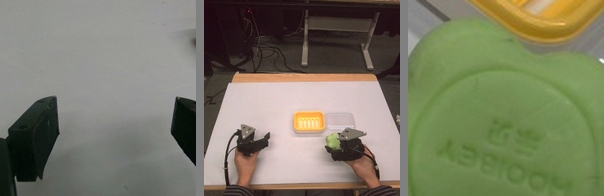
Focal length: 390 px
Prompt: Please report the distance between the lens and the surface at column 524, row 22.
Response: around 16.6 centimeters

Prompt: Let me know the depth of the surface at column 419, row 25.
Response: around 19.8 centimeters

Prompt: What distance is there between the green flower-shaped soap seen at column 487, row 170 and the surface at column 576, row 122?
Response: around 1.9 centimeters

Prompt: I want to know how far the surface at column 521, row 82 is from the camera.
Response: around 7.4 centimeters

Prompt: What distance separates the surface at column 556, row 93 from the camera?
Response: around 7.5 centimeters

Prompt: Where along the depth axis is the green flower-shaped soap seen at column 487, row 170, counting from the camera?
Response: around 7.2 centimeters

